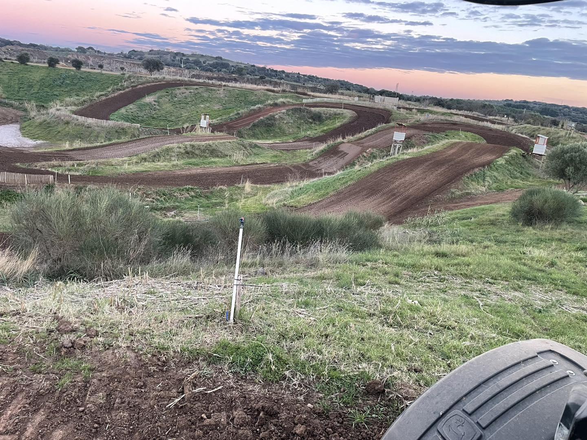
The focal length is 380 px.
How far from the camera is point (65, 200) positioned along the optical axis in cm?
903

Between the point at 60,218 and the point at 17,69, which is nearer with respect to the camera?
the point at 60,218

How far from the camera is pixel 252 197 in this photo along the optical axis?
886 inches

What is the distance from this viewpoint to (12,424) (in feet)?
9.15

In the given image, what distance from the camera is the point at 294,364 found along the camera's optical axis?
3.80m

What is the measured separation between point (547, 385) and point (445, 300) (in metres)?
4.61

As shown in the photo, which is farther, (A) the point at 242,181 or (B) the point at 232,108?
(B) the point at 232,108

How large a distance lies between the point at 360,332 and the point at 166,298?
2.80 meters

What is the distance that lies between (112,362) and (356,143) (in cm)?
3341

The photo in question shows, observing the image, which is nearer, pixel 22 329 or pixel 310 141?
pixel 22 329

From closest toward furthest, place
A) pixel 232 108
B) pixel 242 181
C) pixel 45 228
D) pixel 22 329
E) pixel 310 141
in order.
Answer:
pixel 22 329
pixel 45 228
pixel 242 181
pixel 310 141
pixel 232 108

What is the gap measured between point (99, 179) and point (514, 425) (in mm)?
23411

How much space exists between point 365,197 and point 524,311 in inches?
593

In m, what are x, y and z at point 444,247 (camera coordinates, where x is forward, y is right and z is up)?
(10.72, 4.30, -0.77)

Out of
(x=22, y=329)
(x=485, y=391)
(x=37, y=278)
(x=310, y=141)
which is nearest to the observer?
(x=485, y=391)

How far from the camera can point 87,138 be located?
3672cm

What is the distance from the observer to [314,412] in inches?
125

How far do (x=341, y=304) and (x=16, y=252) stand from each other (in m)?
7.39

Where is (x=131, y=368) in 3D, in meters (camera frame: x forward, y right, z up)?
(3.50, -1.50, -1.38)

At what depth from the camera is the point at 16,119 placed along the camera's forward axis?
46.7m

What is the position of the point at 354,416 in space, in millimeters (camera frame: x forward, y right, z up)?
(3172, 509, -1650)

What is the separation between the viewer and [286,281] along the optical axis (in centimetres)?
694

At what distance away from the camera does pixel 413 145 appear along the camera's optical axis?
107 ft
